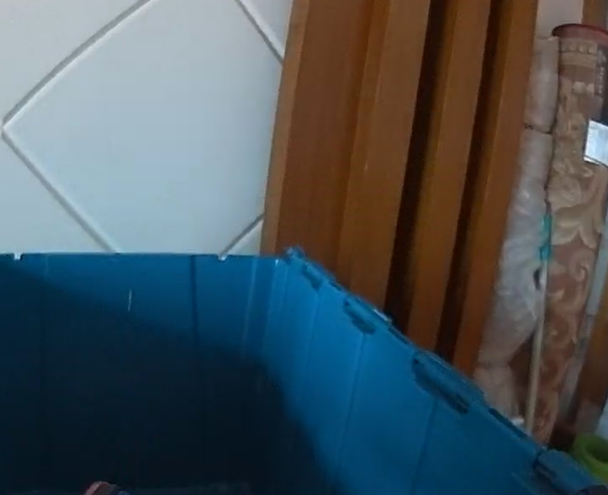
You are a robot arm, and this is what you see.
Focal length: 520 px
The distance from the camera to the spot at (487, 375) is 103 centimeters.
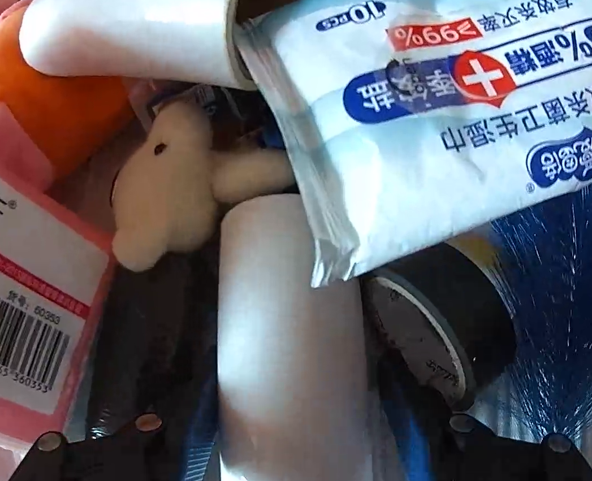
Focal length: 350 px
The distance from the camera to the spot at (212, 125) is 12 centimeters.
